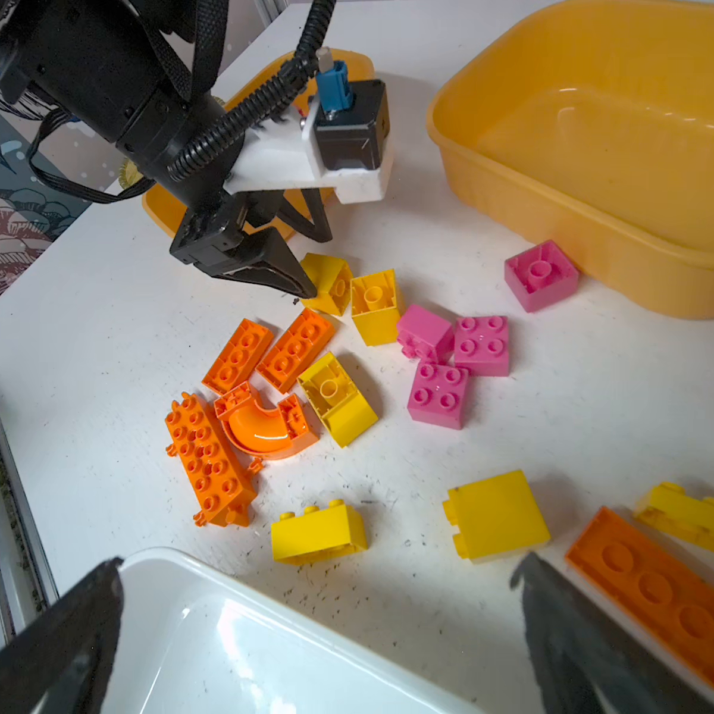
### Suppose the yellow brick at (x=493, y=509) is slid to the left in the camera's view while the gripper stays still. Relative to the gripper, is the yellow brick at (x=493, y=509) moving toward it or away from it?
toward it

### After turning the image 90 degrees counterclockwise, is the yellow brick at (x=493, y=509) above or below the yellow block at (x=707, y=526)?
below

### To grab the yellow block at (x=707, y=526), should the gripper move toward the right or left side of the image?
right

